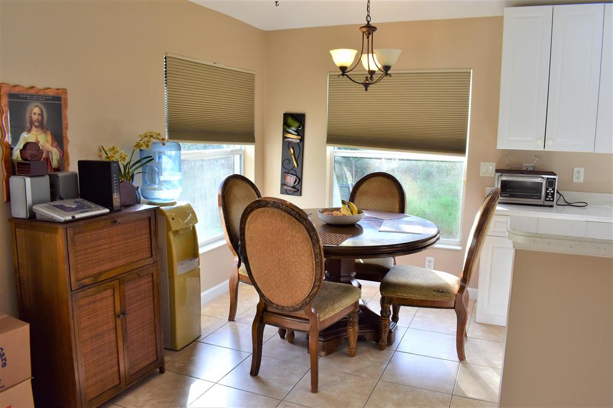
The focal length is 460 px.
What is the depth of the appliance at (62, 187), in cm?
252.3
